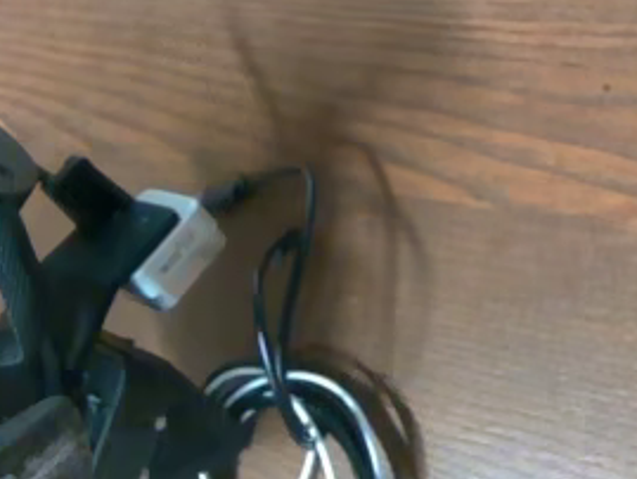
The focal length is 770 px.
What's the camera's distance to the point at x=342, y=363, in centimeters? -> The camera is 36.2 cm from the point at x=342, y=363.
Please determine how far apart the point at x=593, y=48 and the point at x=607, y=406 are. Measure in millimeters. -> The distance is about 152 mm.
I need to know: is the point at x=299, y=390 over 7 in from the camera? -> yes
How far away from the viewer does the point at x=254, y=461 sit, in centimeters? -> Maybe 37.8 cm.
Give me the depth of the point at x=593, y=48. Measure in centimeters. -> Its depth is about 32.2 cm.
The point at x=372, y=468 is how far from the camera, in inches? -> I'd say 12.8 in.
